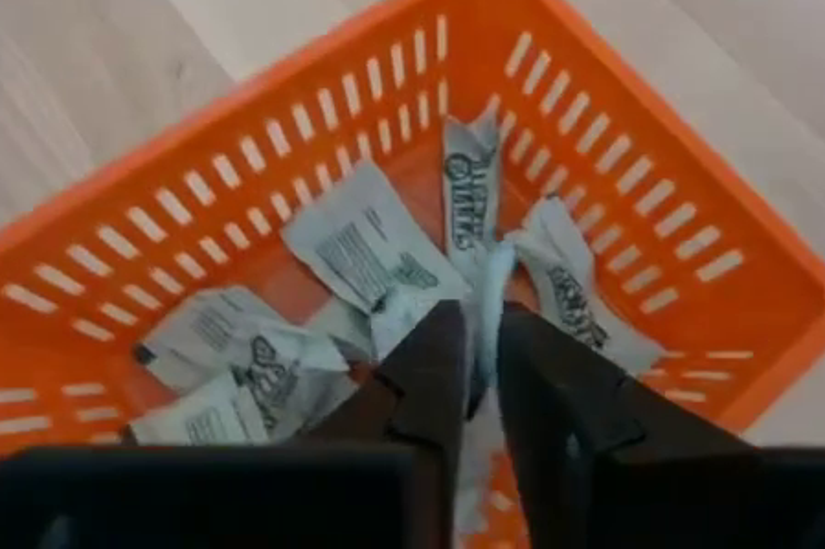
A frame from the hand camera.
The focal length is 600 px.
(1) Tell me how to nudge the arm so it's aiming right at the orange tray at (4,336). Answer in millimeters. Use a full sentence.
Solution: Relative to where the gripper currently aims, the orange tray lies 97 mm left and 10 mm down.
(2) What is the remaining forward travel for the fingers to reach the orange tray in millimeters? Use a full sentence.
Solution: To be level with the orange tray, the gripper must still advance 11 mm.
